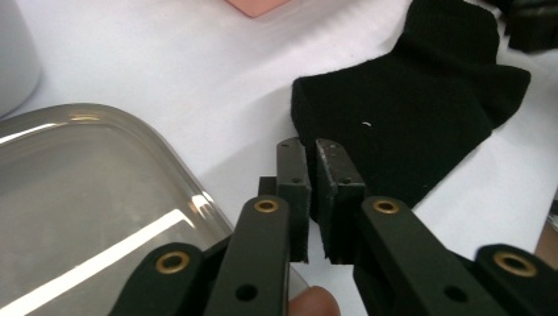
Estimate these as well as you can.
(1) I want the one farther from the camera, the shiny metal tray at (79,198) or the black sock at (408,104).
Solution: the black sock
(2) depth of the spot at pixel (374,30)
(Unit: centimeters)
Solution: Depth: 20.3cm.
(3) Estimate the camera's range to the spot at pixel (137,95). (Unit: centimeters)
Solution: It's 13.2cm away.
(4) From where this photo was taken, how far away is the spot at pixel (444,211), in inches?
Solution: It's 5.5in away.
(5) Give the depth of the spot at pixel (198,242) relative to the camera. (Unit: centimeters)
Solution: About 10.4cm from the camera.
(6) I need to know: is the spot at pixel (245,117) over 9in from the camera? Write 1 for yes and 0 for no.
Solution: 0
